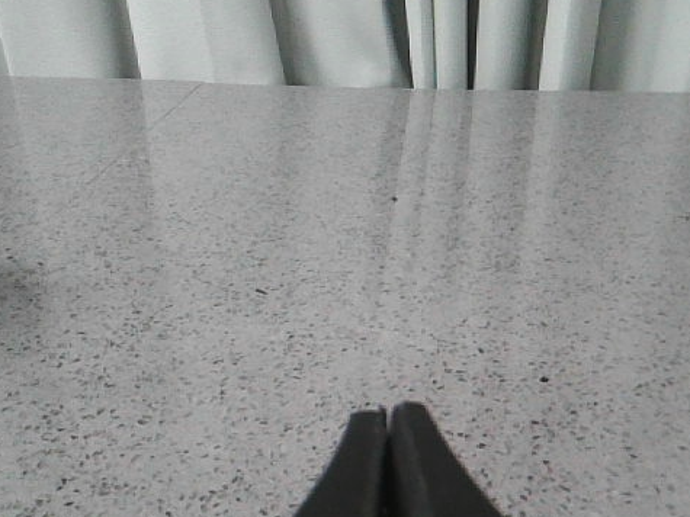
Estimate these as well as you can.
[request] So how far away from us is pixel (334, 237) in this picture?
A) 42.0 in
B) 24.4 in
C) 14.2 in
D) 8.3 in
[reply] C) 14.2 in
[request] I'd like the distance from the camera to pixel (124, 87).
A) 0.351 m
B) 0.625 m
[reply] B) 0.625 m
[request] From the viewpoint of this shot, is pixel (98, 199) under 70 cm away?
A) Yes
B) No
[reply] A) Yes
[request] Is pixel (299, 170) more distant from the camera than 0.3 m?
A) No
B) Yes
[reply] B) Yes
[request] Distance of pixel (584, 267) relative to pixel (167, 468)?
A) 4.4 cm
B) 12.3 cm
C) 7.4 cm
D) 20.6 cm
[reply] D) 20.6 cm
